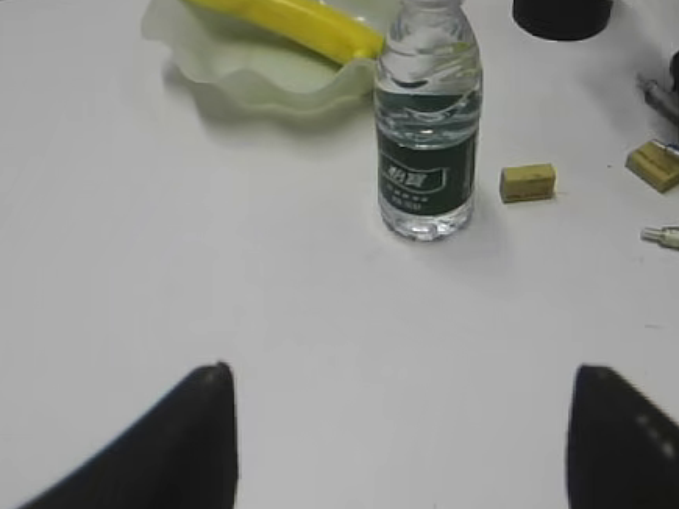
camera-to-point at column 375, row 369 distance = 41 centimetres.
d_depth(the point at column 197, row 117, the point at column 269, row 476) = 18 centimetres.
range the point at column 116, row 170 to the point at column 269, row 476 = 25 centimetres.
